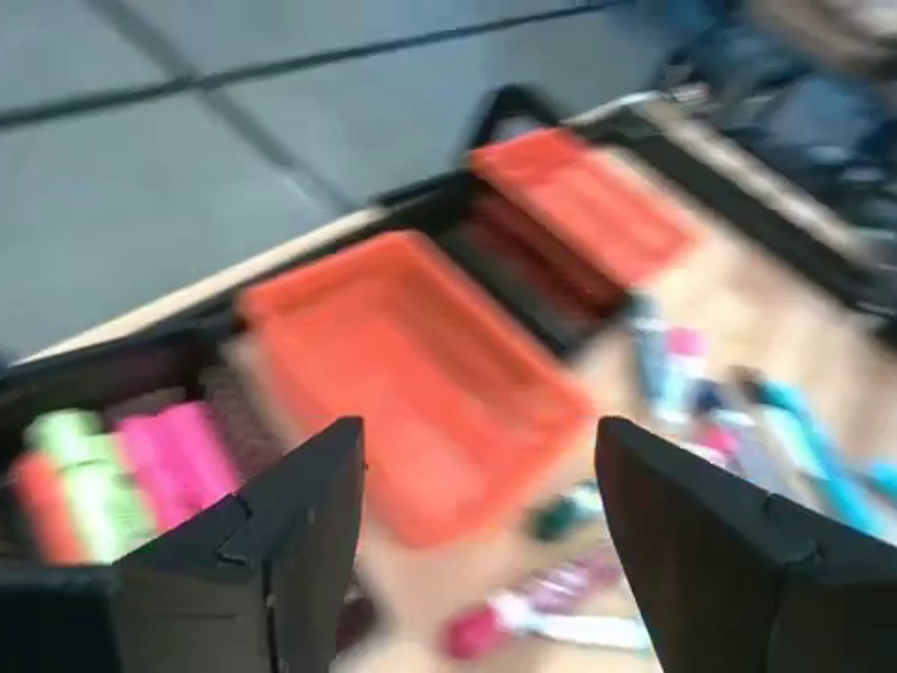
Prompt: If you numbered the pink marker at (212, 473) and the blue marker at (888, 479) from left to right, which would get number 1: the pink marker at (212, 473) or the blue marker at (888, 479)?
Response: the pink marker

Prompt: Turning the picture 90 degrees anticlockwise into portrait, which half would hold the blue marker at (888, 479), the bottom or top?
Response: top

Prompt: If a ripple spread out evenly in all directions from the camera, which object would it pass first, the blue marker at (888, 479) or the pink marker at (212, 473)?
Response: the pink marker

